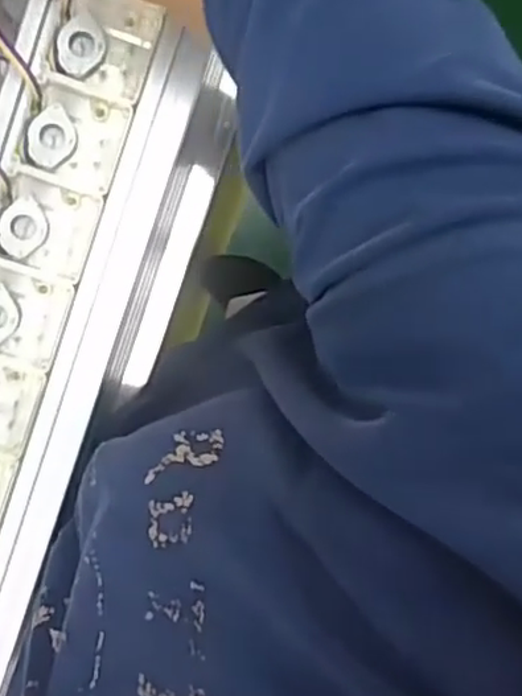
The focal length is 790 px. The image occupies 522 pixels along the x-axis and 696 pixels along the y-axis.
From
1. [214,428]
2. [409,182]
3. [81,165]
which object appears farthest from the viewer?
[81,165]

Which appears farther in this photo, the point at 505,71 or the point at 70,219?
the point at 70,219

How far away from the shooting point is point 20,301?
0.419 m

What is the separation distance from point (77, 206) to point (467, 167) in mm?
264

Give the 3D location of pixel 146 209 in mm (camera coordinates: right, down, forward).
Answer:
(-64, -77, 429)

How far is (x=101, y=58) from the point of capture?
40.7 centimetres

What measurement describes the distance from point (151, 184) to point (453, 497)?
0.294 m

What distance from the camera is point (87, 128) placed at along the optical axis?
0.414m

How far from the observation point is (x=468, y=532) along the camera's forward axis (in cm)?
17.7

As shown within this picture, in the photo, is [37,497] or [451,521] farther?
[37,497]

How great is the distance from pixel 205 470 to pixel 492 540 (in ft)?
0.419

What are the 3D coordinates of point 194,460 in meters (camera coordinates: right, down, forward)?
(-0.024, 0.041, 0.288)

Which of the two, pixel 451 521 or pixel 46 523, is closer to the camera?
pixel 451 521

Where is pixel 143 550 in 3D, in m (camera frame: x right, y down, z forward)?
(-0.043, 0.074, 0.288)

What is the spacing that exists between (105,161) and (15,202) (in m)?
0.053

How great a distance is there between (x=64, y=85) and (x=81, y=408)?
176mm

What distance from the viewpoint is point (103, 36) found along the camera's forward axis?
40.5cm

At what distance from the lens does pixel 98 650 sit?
0.979 feet

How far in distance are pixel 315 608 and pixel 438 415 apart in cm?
6.7

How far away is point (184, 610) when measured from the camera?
266 mm

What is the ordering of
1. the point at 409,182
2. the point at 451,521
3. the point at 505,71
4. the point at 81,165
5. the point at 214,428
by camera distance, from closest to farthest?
1. the point at 451,521
2. the point at 409,182
3. the point at 505,71
4. the point at 214,428
5. the point at 81,165

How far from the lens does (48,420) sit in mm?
434

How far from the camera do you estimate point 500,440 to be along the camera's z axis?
178mm
